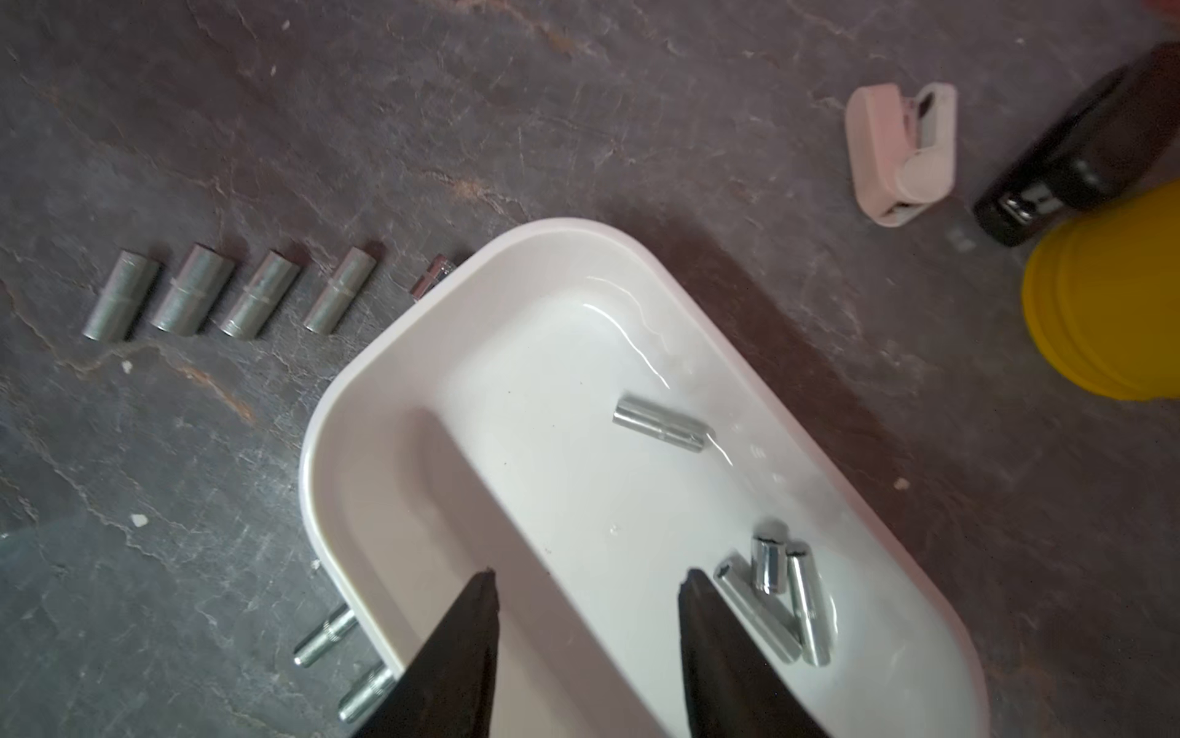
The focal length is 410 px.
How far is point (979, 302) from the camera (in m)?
0.214
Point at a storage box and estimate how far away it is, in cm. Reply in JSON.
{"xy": [395, 339], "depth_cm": 16.2}
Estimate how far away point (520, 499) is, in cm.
21.2
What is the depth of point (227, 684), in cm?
21.1
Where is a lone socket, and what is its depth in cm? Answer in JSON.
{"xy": [661, 425], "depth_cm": 21.1}
